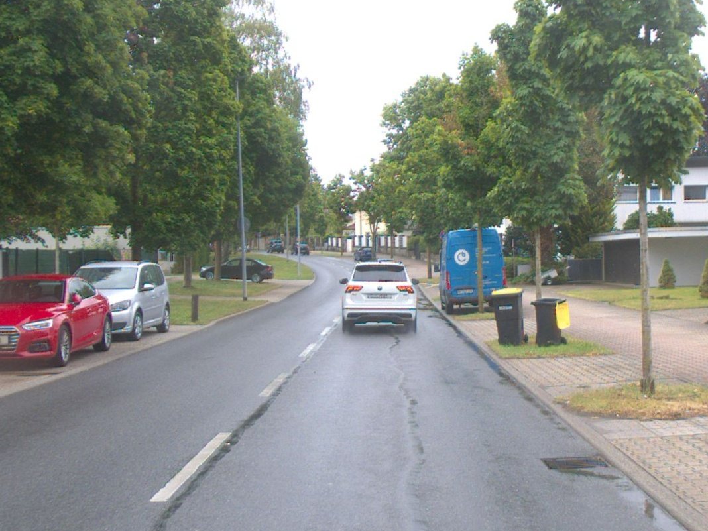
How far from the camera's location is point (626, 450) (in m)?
8.90

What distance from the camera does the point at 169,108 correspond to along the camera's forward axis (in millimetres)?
39543

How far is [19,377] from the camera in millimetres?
15898

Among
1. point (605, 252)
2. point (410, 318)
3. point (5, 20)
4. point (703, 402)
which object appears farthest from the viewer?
point (605, 252)

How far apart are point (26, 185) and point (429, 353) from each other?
803 centimetres

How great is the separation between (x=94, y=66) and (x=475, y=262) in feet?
59.8

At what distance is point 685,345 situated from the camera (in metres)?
18.6

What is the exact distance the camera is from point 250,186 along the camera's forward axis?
167ft

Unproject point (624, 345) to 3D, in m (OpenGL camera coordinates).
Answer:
(5.06, -1.42, -19.74)

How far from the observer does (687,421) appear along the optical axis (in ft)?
34.1

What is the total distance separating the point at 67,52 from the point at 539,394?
9.67m

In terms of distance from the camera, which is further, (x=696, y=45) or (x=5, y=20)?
(x=5, y=20)

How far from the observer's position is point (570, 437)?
9.88 metres

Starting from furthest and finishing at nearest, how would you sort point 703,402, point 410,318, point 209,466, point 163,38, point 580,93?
1. point 163,38
2. point 410,318
3. point 580,93
4. point 703,402
5. point 209,466

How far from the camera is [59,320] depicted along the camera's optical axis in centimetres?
1703

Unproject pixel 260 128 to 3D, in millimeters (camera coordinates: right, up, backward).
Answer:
(-4411, 6175, -50807)

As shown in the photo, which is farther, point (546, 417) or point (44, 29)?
point (44, 29)

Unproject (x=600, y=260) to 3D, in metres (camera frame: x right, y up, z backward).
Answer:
(14.01, 0.29, -60.29)

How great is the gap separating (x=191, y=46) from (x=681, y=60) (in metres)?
30.8

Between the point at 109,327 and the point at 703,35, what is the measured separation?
40.4 feet

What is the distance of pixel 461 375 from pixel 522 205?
551cm

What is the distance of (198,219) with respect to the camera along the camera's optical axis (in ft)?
133

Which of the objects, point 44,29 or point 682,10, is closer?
point 682,10
